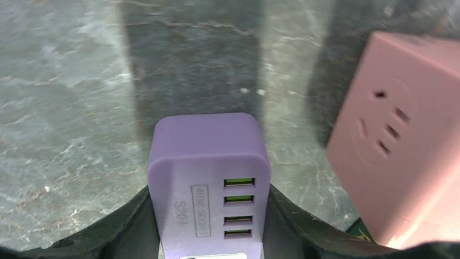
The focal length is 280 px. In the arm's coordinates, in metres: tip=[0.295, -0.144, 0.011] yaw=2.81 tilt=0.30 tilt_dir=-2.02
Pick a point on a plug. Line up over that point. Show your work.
Plug: pixel (407, 150)
Spot straight below the gripper: (211, 188)
Offset right in the picture ≈ 0.058 m
Offset up in the picture ≈ 0.052 m
Picture right, in the arm's axes = (cos(yaw), sin(yaw)) = (cos(2.81), sin(2.81)) = (-0.946, 0.326)
Picture up, in the arm's axes = (-sin(yaw), cos(yaw)) = (-0.326, -0.946)
Move = offset right * picture right + offset up * picture up = 0.058 * (-0.946, 0.326) + 0.052 * (-0.326, -0.946) = (-0.072, -0.030) m
Target = tip + move = (0.295, -0.144) + (-0.072, -0.030) = (0.223, -0.174) m
Distance to move = sqrt((-0.072)^2 + (-0.030)^2) = 0.078 m
Lined up before the move (within 0.02 m)? 0.078 >= 0.02, so no
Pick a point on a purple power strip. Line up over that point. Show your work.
Purple power strip: pixel (209, 163)
Spot straight below the gripper: (211, 188)
Offset right in the picture ≈ -0.001 m
Offset up in the picture ≈ 0.038 m
Picture right, in the arm's axes = (cos(yaw), sin(yaw)) = (cos(2.81), sin(2.81)) = (-0.946, 0.326)
Picture up, in the arm's axes = (-sin(yaw), cos(yaw)) = (-0.326, -0.946)
Move = offset right * picture right + offset up * picture up = -0.001 * (-0.946, 0.326) + 0.038 * (-0.326, -0.946) = (-0.011, -0.036) m
Target = tip + move = (0.295, -0.144) + (-0.011, -0.036) = (0.284, -0.180) m
Distance to move = sqrt((-0.011)^2 + (-0.036)^2) = 0.038 m
Lined up before the move (within 0.02 m)? 0.038 >= 0.02, so no
